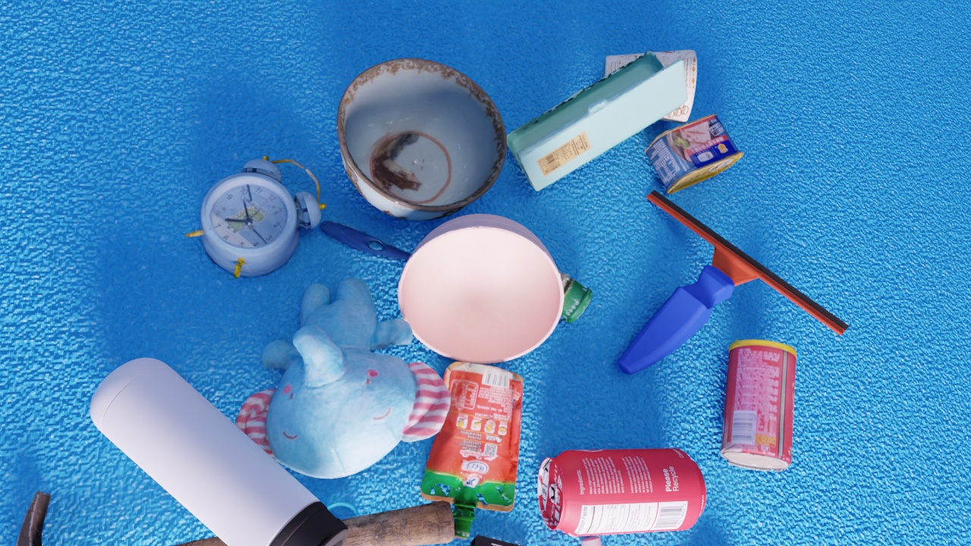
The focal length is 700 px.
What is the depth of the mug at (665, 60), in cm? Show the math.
Endpoints: (603, 75), (697, 75)
Actual span ≈ 10.9 cm
Span in pixels = 697 - 603 = 94 px
Depth = focal length · actual span / span in pixels = 700 · 10.9 / 94 = 81.2 cm
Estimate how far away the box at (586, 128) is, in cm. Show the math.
Endpoints: (518, 163), (683, 65)
Actual span ≈ 19.8 cm
Span in pixels = √((683 - 518)² + (163 - 65)²) = 192 px
Depth = focal length · actual span / span in pixels = 700 · 19.8 / 192 = 72.2 cm
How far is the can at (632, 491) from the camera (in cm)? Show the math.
Endpoints: (537, 495), (706, 489)
Actual span ≈ 15.5 cm
Span in pixels = √((706 - 537)² + (495 - 489)²) = 169 px
Depth = focal length · actual span / span in pixels = 700 · 15.5 / 169 = 64.2 cm
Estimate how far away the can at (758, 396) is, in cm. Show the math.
Endpoints: (762, 339), (755, 469)
Actual span ≈ 13.4 cm
Span in pixels = √((762 - 755)² + (469 - 339)²) = 130 px
Depth = focal length · actual span / span in pixels = 700 · 13.4 / 130 = 72.2 cm
